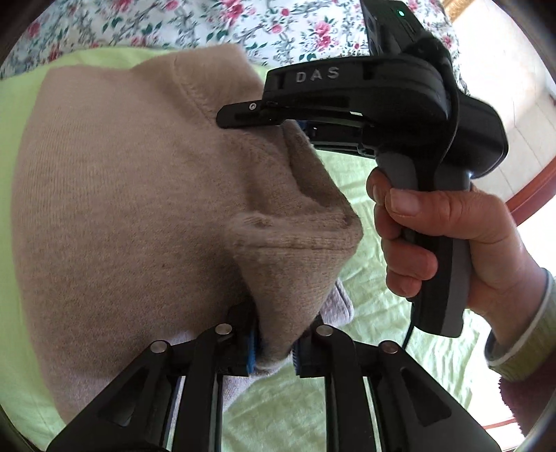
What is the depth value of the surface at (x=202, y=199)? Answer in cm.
12.2 centimeters

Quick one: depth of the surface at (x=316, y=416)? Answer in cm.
12.8 centimeters

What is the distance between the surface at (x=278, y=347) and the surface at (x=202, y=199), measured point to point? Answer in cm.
9.1 centimeters

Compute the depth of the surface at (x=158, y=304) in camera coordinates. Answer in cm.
9.5 centimeters

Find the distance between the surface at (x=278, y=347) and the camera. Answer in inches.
3.2 inches

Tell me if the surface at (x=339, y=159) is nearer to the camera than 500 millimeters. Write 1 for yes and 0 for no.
1

